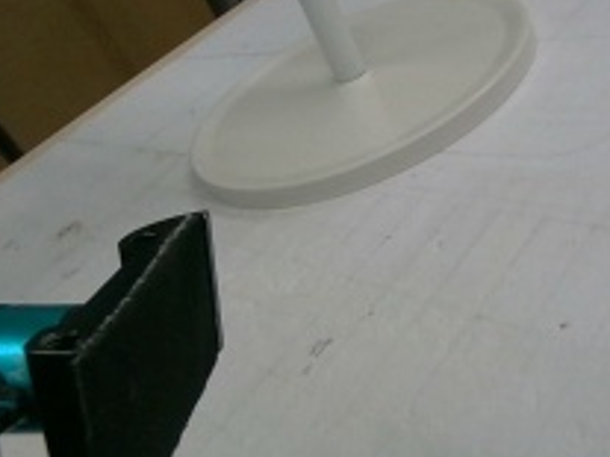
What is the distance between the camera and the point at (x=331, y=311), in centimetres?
24 centimetres
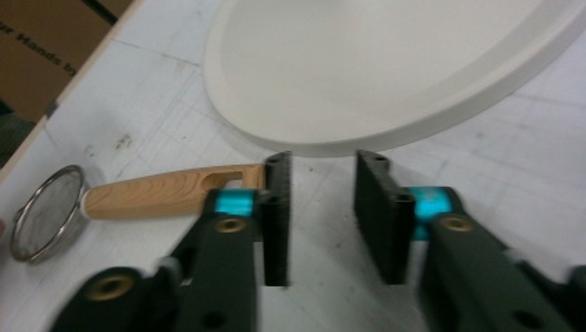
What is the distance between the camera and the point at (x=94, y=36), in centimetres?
147 centimetres
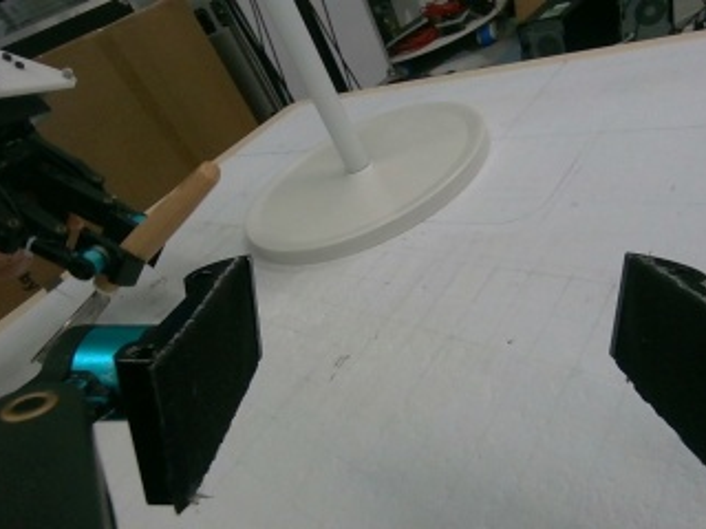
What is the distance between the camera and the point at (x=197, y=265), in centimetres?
41 centimetres
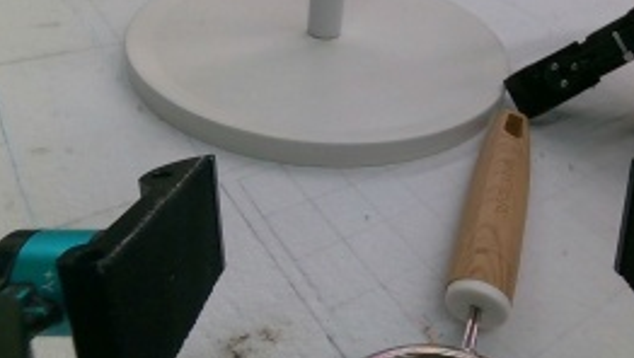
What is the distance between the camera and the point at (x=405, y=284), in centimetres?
18 centimetres
